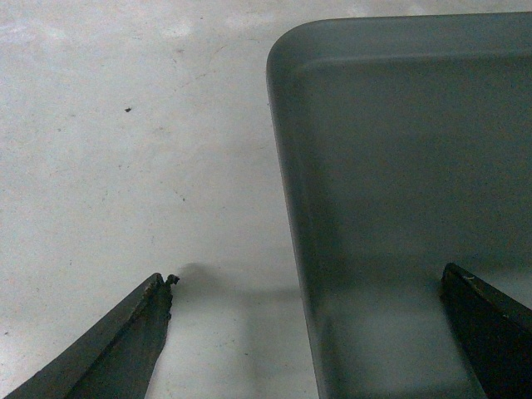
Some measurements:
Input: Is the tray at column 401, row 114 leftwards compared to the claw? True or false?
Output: false
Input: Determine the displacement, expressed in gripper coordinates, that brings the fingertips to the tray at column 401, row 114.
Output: right: 4.9 cm, up: 3.0 cm and forward: 7.0 cm
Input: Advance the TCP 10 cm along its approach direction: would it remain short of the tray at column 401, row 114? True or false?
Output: false
